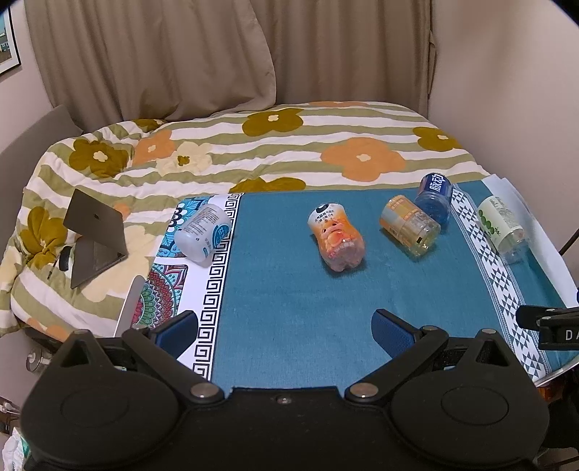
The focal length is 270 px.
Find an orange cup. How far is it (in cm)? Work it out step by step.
Pixel: (337, 236)
Endpoints: (324, 203), (350, 269)
Apparent size = √((350 - 324)² + (269 - 203)²) = 71 px
True size ≈ 10.2 cm
Distance = focal length · true size / apparent size = 270 · 10.2 / 71 = 38.8 cm
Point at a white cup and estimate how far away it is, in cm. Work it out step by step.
Pixel: (203, 232)
Endpoints: (183, 253), (224, 212)
Apparent size = √((224 - 183)² + (253 - 212)²) = 58 px
True size ≈ 9.2 cm
Distance = focal length · true size / apparent size = 270 · 9.2 / 58 = 42.8 cm
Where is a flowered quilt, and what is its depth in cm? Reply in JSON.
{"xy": [271, 145], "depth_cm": 99.1}
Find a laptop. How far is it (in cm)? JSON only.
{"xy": [96, 236], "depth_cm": 67.7}
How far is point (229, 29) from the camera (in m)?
0.95
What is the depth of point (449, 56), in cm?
86.0
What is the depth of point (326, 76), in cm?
123.5
